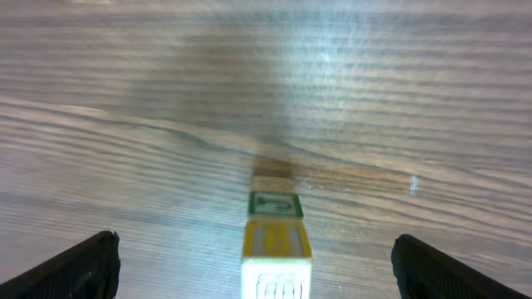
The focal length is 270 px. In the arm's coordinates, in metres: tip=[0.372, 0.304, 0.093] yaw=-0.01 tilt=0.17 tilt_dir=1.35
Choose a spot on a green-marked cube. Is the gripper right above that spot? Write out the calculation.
Green-marked cube: at (272, 204)
Going straight down, the gripper lands at: (259, 159)
Gap right in the picture ≈ 0.006 m
Gap up in the picture ≈ -0.011 m
Picture right, in the arm's axes = (cos(yaw), sin(yaw)) = (cos(-0.01), sin(-0.01)) = (1.000, -0.010)
Picture up, in the arm's axes = (-sin(yaw), cos(yaw)) = (0.010, 1.000)
Move = gap right × picture right + gap up × picture up = 0.006 × (1.000, -0.010) + (-0.011) × (0.010, 1.000) = (0.006, -0.011) m
New position = tip + move = (0.372, 0.304) + (0.006, -0.011) = (0.378, 0.293) m
Distance to move = √(0.006² + (-0.011)²) = 0.013 m
Lined up (within 0.02 m)? 0.013 < 0.02, so yes
